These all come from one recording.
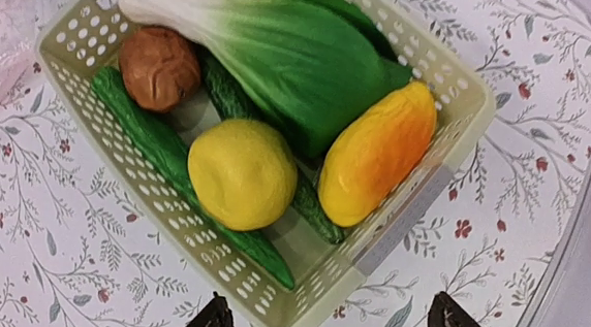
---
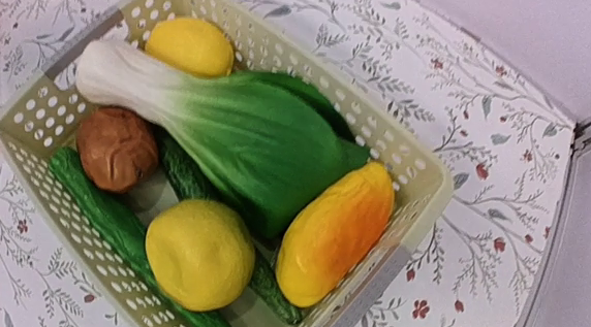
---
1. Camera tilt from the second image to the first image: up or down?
down
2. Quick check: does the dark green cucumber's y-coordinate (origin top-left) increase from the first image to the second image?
yes
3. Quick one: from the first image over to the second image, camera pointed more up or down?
up
